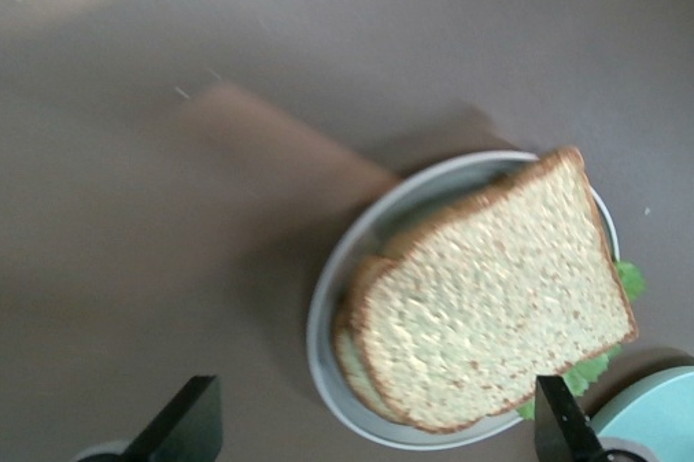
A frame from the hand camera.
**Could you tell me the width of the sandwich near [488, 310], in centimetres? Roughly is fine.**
Approximately 16 cm.

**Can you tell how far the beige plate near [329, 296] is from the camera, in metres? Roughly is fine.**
Approximately 0.29 m.

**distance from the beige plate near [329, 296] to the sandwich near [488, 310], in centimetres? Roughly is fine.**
Approximately 9 cm.

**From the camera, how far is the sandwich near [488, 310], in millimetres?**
Approximately 280 mm.

